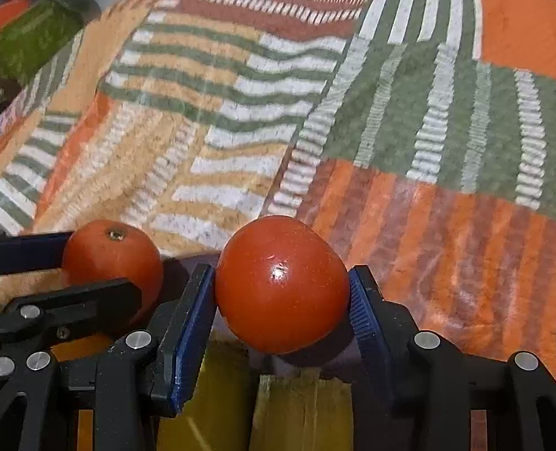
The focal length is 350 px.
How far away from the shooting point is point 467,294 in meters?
0.150

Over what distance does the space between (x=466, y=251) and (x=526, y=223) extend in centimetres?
4.1

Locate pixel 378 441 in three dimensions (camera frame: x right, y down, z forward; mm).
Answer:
(38, 84, 110)

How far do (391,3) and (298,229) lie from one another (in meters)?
0.259

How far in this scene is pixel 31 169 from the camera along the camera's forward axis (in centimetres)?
27.0

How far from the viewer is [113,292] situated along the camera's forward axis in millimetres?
117

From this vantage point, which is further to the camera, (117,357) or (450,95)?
(450,95)

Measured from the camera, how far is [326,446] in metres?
0.097

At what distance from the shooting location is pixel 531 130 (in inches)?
6.61

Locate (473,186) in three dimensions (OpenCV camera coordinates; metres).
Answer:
(0.107, -0.019, 0.167)

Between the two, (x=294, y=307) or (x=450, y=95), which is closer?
(x=294, y=307)

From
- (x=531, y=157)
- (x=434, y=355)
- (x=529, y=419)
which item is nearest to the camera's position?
(x=529, y=419)

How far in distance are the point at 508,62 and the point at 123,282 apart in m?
0.285

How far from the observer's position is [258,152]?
20.9 cm

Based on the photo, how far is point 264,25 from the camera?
0.261m

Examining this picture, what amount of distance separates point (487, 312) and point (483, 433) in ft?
0.201

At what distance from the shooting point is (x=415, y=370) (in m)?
0.071

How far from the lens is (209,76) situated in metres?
0.249

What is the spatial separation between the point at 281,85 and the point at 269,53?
42 mm

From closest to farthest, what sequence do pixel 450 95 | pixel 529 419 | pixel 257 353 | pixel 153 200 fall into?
pixel 529 419, pixel 257 353, pixel 450 95, pixel 153 200

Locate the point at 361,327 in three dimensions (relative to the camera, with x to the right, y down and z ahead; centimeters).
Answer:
(2.4, 3.0, 9.7)

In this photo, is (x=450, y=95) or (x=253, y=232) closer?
(x=253, y=232)

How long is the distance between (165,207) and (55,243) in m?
0.086
